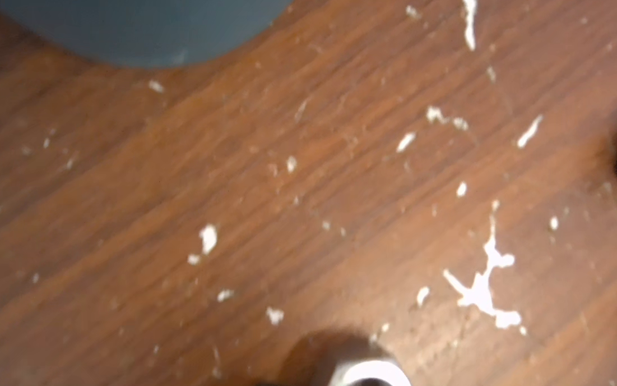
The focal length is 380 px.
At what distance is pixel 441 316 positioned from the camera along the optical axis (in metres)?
0.102

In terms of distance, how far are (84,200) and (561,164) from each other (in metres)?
0.124

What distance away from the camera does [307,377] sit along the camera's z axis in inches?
3.66

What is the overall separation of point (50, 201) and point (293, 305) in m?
0.062

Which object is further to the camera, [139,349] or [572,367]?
[572,367]

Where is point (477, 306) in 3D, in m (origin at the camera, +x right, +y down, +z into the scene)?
(0.046, 0.030, 0.105)

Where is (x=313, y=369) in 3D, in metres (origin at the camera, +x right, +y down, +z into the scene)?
(0.001, 0.044, 0.094)

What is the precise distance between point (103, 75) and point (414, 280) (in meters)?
0.089

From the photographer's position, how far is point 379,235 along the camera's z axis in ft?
0.327

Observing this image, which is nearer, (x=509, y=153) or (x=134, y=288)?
(x=134, y=288)

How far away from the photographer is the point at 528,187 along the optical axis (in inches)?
4.32

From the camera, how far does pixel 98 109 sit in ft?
0.284

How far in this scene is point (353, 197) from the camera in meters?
0.099

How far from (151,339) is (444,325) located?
0.077m

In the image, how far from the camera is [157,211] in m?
0.088

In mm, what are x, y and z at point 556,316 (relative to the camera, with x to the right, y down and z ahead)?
(70, 34, 110)

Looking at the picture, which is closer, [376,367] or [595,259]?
[376,367]

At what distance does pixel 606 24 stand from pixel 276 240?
0.103m

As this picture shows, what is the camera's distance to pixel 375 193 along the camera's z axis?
100mm

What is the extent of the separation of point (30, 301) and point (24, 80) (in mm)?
46

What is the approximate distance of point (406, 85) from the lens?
4.07 inches
